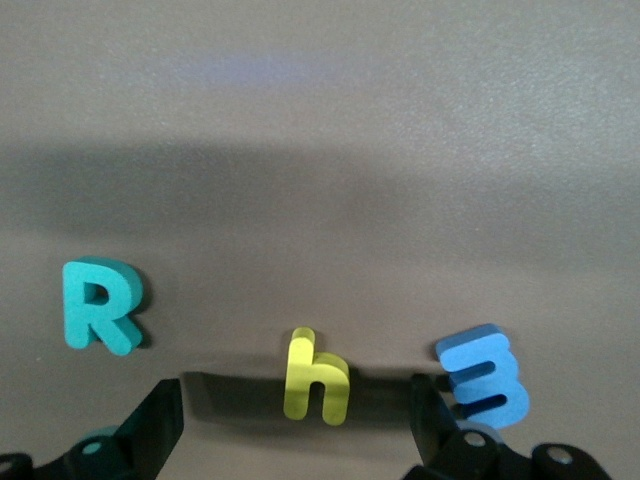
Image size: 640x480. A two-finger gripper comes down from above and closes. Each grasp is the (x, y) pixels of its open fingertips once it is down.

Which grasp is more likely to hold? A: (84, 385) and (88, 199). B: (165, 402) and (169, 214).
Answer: A

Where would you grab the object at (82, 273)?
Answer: [[46, 293], [170, 312]]

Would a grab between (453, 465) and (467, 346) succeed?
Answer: No

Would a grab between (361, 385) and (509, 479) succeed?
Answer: No

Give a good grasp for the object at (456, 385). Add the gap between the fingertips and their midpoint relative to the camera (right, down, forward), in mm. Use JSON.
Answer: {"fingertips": [[420, 396], [546, 352]], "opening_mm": 47, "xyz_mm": [58, 48, 139]}

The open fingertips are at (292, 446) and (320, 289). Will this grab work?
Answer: Yes

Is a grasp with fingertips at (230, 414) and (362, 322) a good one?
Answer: No

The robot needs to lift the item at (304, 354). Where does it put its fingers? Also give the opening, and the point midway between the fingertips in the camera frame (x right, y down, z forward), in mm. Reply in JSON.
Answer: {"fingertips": [[258, 367], [380, 378]], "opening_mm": 46, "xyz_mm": [-1, 49, 144]}

